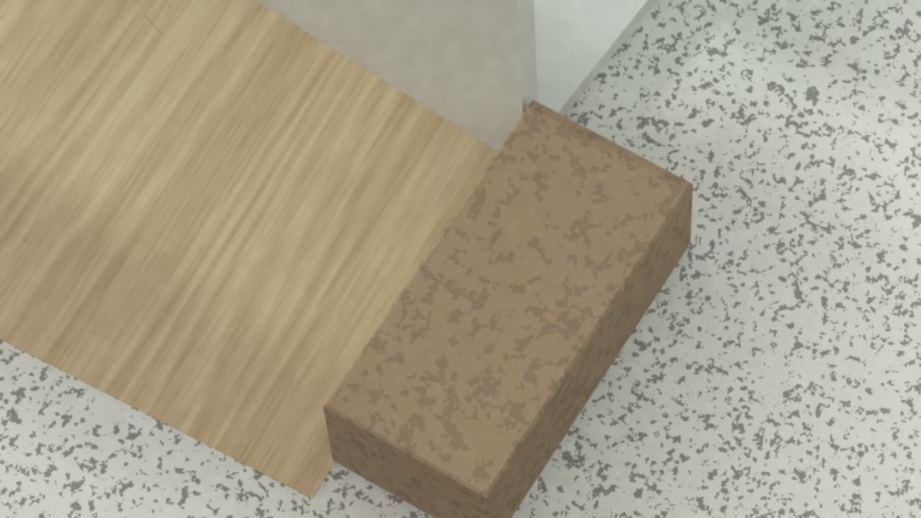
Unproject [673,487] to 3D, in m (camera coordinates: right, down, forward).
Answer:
(0.055, 0.059, 0.944)

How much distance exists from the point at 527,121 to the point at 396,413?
8.8 cm

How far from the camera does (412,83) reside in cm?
98.7

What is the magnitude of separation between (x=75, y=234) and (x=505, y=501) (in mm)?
144

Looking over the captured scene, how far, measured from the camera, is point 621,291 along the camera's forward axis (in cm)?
92.9

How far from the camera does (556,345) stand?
92.2cm

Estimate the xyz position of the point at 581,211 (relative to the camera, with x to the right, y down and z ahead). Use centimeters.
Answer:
(3.1, -1.2, 93.8)

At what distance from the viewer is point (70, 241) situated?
0.981 meters

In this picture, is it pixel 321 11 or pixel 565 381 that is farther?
pixel 321 11

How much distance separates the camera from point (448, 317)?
92.7cm

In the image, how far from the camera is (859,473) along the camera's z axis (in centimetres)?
94.4

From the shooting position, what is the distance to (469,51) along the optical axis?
0.947m

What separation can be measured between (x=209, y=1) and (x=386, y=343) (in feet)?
0.447

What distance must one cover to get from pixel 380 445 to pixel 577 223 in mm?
77

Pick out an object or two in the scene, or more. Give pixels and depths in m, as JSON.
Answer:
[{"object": "box", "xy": [510, 320], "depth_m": 0.926}]

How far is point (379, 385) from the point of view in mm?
919
